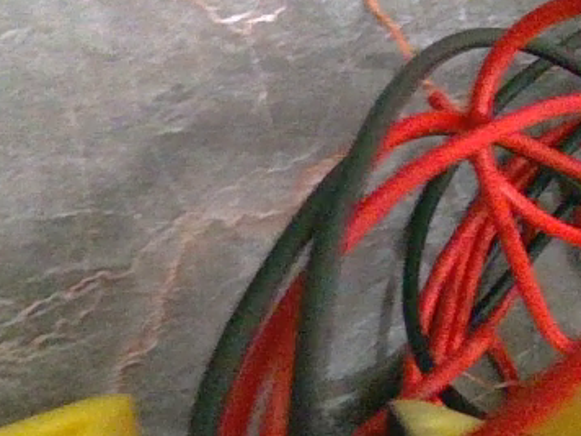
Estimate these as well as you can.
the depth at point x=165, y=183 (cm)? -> That's 9.7 centimeters.
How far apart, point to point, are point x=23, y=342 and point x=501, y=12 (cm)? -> Close to 11.3 centimeters.
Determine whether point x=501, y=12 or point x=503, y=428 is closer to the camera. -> Point x=503, y=428 is closer.
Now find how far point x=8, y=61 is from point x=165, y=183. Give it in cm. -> Roughly 2.8 centimeters.
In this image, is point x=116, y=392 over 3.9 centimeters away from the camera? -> Yes
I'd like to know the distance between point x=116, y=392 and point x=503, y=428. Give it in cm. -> About 5.7 centimeters, straight-line.
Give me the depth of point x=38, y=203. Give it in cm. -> Its depth is about 8.7 centimeters.
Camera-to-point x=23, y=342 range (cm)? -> Close to 8.8 centimeters.
